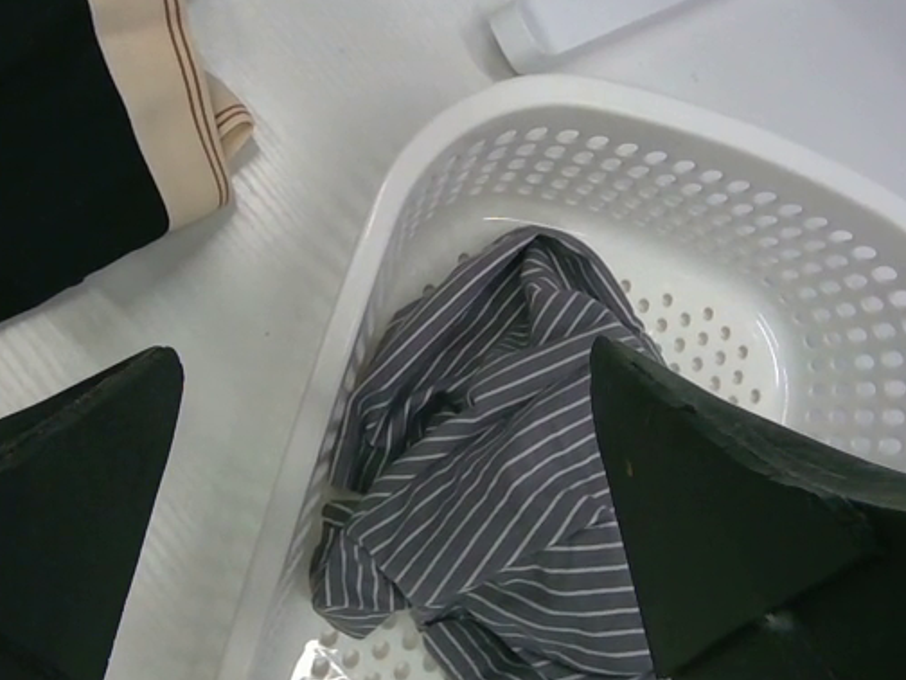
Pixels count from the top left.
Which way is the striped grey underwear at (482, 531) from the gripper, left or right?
Hmm, right.
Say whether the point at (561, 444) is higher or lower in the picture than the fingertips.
The point at (561, 444) is lower in the picture.
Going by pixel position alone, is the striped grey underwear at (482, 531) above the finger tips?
No.
